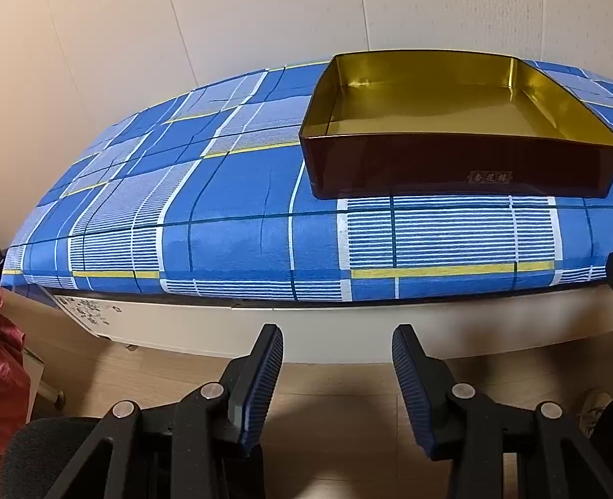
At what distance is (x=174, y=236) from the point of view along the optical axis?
0.28 m

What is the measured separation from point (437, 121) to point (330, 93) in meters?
0.14

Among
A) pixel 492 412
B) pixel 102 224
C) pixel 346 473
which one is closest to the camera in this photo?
pixel 492 412

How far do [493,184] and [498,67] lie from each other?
1.021 ft

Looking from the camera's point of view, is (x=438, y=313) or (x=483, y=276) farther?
(x=438, y=313)

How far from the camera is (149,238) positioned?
286mm

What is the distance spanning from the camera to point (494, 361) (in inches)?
20.13

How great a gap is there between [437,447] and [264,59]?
2.406ft

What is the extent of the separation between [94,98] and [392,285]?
3.192 feet

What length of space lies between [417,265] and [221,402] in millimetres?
183

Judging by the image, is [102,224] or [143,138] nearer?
[102,224]

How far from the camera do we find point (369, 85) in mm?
428

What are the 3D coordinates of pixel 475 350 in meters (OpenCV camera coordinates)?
(0.260, 0.160, 0.410)

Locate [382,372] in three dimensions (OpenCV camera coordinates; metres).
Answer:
(0.147, 0.246, 0.565)

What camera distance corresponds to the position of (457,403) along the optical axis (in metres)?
0.07

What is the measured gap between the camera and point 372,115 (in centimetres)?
35.7

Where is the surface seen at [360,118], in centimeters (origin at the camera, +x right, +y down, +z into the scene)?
(6.5, -16.4, 35.5)

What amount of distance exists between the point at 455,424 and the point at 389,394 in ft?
1.74

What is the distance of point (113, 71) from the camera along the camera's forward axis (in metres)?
0.62

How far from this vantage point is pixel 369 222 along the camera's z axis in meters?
0.23

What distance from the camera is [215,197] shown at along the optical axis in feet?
0.93

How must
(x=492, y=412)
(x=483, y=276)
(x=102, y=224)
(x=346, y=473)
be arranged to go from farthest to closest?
(x=346, y=473)
(x=102, y=224)
(x=483, y=276)
(x=492, y=412)

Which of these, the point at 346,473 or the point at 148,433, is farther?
the point at 346,473
